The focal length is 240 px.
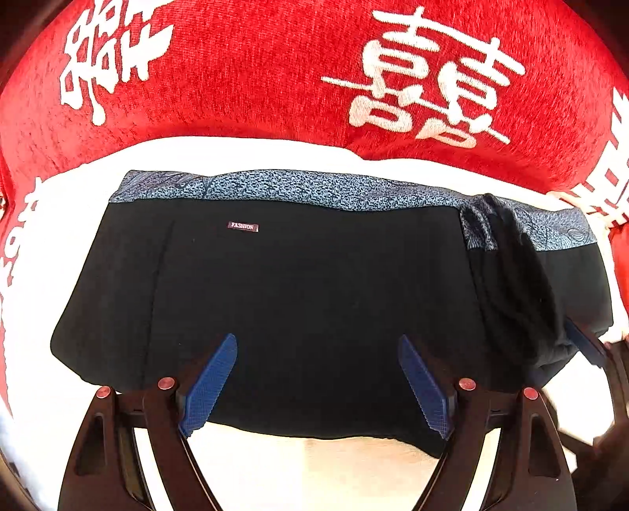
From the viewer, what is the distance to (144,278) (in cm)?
18.3

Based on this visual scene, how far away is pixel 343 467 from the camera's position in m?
0.17

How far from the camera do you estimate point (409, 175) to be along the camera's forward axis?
0.766 feet

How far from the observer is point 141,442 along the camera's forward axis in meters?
0.16

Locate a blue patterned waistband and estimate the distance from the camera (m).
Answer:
(298, 188), 0.211 m

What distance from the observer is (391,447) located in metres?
0.18

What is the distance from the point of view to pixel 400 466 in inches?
6.75

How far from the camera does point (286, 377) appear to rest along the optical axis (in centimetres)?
16.5

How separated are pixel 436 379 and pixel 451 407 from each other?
14mm

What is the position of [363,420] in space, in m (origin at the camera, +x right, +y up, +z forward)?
(0.036, -0.115, 0.154)

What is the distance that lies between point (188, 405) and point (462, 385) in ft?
0.32

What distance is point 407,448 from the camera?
179mm

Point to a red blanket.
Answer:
(274, 78)

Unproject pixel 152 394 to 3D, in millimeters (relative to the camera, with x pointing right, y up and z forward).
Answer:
(-57, -45, 63)

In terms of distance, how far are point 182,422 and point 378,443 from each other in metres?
0.20

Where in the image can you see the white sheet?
(274, 471)
